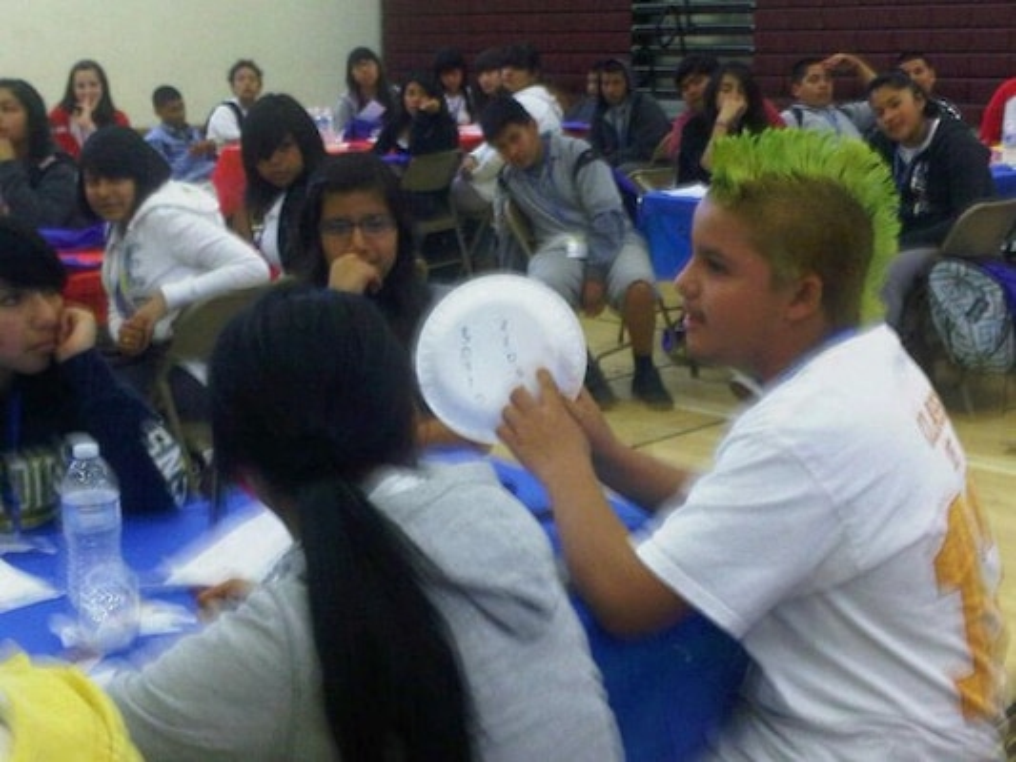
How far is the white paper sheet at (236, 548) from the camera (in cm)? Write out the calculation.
Endpoints: (164, 580), (290, 535)
True size ≈ 16.6 cm
Size in pixels = √((290 - 164)² + (580 - 535)²) = 134 px
Focal length ≈ 1350 px
Distance = focal length · true size / size in pixels = 1350 · 16.6 / 134 = 167.2 cm
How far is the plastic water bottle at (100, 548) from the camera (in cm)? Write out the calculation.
Endpoints: (78, 442), (112, 651)
True size ≈ 25.7 cm
Size in pixels = √((112 - 78)² + (651 - 442)²) = 212 px
Distance = focal length · true size / size in pixels = 1350 · 25.7 / 212 = 163.7 cm
